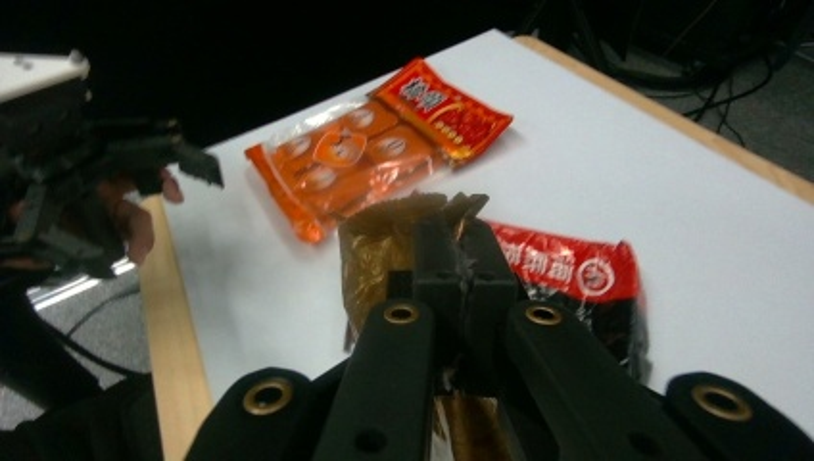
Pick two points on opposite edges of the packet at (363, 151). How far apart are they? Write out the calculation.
True size ≈ 24.8 cm
Edges: (275, 199), (469, 96)
Apparent size = √((469 − 275)² + (199 − 96)²) = 220 px
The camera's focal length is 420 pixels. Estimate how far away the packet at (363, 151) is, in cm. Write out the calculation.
Depth = focal length × true size ÷ apparent size = 420 × 24.8 ÷ 220 = 47.3 cm
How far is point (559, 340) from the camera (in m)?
0.066
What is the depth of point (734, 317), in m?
0.298
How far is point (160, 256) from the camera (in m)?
0.423
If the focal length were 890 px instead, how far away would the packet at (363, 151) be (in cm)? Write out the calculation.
Depth = focal length × true size ÷ apparent size = 890 × 24.8 ÷ 220 = 100.3 cm
